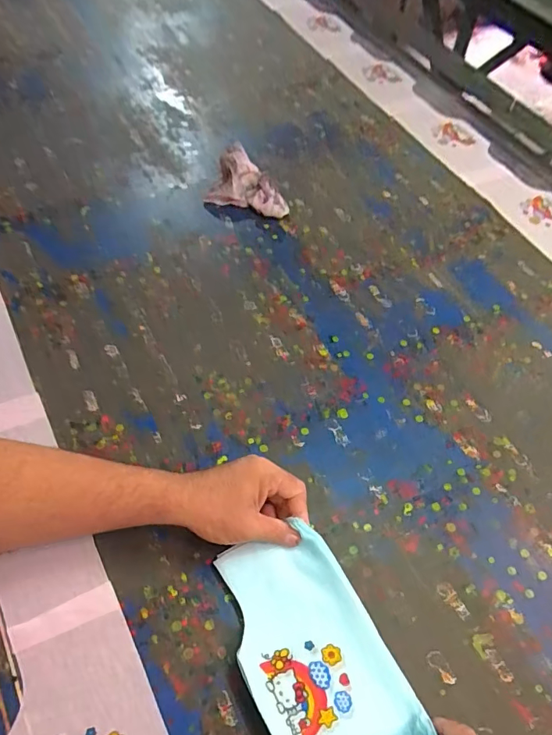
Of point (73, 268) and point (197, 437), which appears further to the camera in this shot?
point (73, 268)

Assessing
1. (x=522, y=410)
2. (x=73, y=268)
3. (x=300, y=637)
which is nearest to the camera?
(x=300, y=637)

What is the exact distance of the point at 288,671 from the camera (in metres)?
0.373

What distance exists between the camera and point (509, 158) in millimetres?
994

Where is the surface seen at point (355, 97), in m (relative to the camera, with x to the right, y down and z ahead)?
(0.157, -0.501, 1.095)

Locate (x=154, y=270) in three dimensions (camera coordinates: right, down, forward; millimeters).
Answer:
(-179, -125, 737)

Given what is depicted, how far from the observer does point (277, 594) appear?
1.378ft

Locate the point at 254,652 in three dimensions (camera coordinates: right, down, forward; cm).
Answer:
(-2.0, 26.4, 37.6)

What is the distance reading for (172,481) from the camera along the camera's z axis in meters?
0.418

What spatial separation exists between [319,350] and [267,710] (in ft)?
1.467

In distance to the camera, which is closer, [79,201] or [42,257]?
[42,257]

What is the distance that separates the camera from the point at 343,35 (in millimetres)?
1256

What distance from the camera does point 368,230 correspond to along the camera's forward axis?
2.778 feet

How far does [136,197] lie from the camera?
34.14 inches

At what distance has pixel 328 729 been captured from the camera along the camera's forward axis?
0.342 m

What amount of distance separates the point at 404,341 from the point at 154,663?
1.685ft

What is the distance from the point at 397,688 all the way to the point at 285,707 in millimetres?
107

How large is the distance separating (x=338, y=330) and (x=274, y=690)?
47.2cm

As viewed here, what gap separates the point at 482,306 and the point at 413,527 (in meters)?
0.381

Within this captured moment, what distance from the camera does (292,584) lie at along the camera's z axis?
427 mm

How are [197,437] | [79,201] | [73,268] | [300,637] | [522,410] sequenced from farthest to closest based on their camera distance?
[79,201] > [73,268] > [522,410] > [197,437] > [300,637]

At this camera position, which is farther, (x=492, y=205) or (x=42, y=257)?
(x=492, y=205)

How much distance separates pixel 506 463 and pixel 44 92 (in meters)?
1.076
